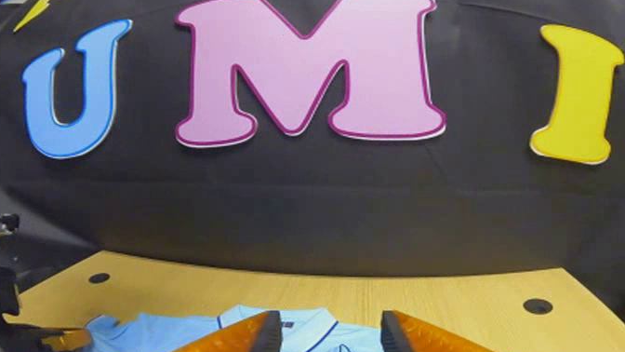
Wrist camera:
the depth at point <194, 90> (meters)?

0.338 meters

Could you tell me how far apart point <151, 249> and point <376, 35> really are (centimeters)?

61.6 centimeters

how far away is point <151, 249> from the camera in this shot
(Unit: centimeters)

52.9 centimeters

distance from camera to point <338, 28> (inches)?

11.3 inches

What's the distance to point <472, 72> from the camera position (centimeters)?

29.1 centimeters

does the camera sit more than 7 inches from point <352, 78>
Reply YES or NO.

YES

